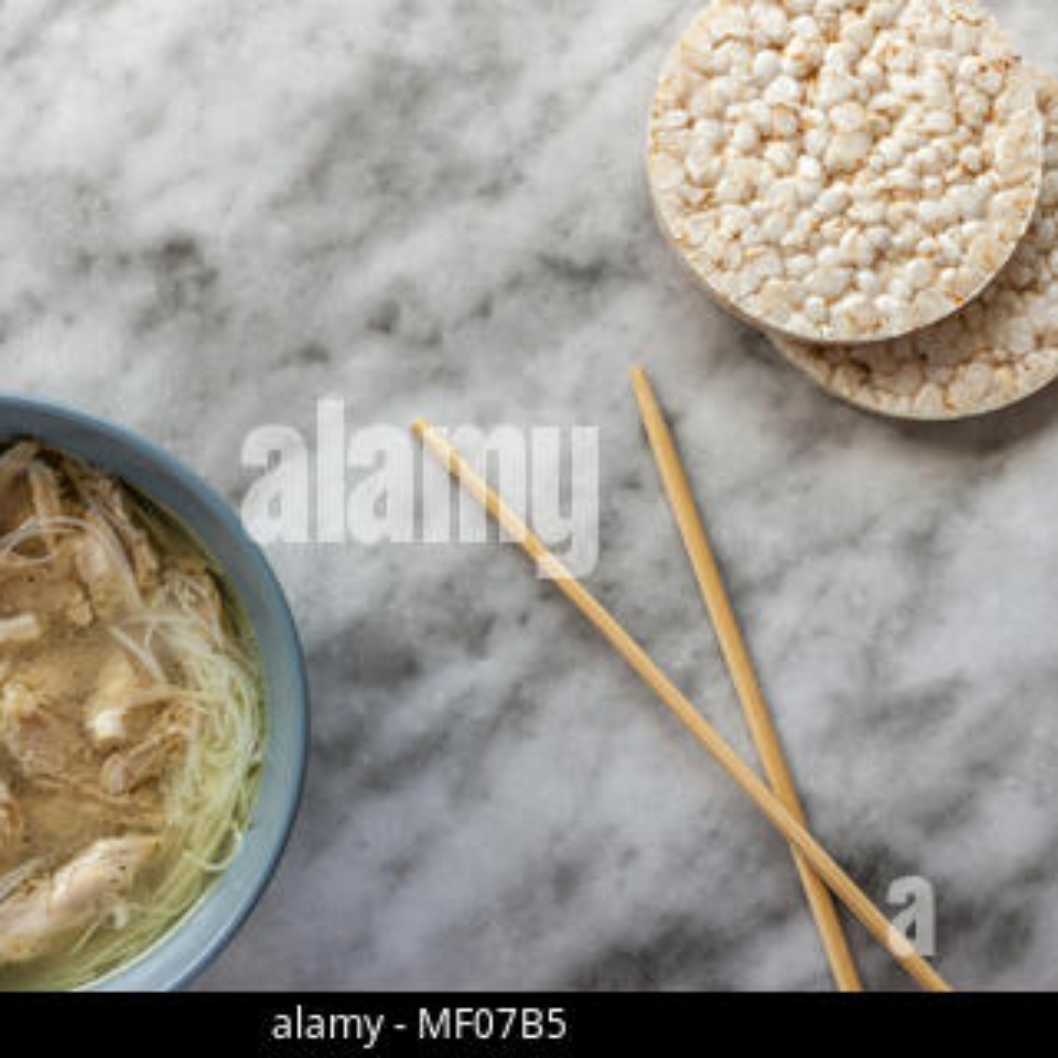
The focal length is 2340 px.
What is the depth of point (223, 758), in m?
0.517
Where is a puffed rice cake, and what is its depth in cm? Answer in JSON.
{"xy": [1013, 302], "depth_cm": 56.1}
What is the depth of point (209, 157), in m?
0.569
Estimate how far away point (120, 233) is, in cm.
56.7
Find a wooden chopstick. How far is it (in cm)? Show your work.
Location: (738, 672)
Endpoints: (633, 368), (851, 990)
Apparent size = sqrt((851 - 633)^2 + (990 - 368)^2) = 659 px
Actual size ≈ 15.8 cm
Distance = focal length * actual size / apparent size = 2340 * 15.8 / 659 = 56.1 cm
